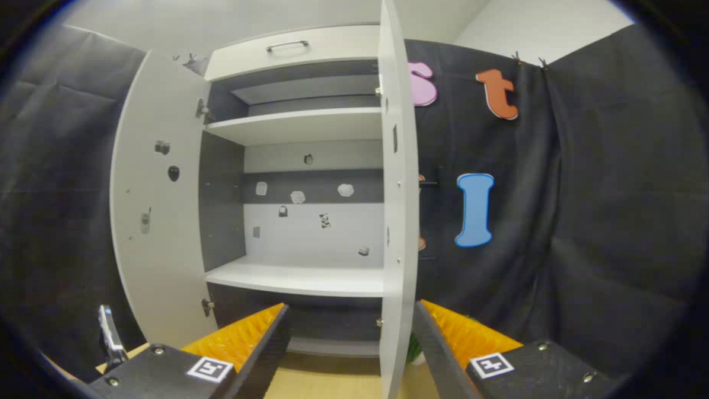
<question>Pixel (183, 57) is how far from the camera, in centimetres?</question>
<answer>I'd estimate 77.4 cm.</answer>
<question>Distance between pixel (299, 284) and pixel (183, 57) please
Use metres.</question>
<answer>Close to 1.280 m.</answer>
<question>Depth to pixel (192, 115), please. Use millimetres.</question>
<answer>I'd say 477 mm.</answer>
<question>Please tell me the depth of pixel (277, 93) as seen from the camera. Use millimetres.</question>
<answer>711 mm or so.</answer>
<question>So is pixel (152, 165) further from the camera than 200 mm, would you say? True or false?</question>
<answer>True.</answer>
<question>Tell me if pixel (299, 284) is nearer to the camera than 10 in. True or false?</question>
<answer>False.</answer>
